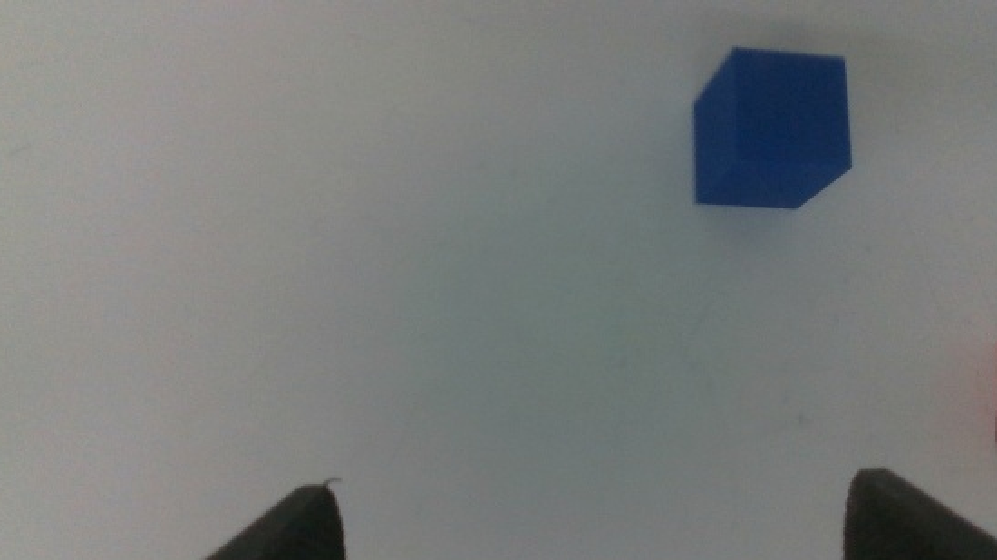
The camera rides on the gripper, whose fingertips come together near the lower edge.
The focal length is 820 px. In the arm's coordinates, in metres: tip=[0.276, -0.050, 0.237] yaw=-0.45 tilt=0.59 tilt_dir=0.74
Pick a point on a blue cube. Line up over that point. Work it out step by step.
Blue cube: at (769, 125)
Going straight down, the gripper lands at: (454, 500)
Offset right in the picture ≈ 0.125 m
Offset up in the picture ≈ 0.147 m
Picture right, in the arm's axes = (cos(yaw), sin(yaw)) = (cos(-0.45), sin(-0.45)) = (0.900, -0.435)
Picture up, in the arm's axes = (-sin(yaw), cos(yaw)) = (0.435, 0.900)
Move = offset right × picture right + offset up × picture up = 0.125 × (0.900, -0.435) + 0.147 × (0.435, 0.900) = (0.176, 0.078) m
Goal = tip + move = (0.276, -0.050) + (0.176, 0.078) = (0.452, 0.028) m
Length of the move = √(0.176² + 0.078²) = 0.193 m
Lined up already (within 0.02 m)? 0.193 ≥ 0.02, so no
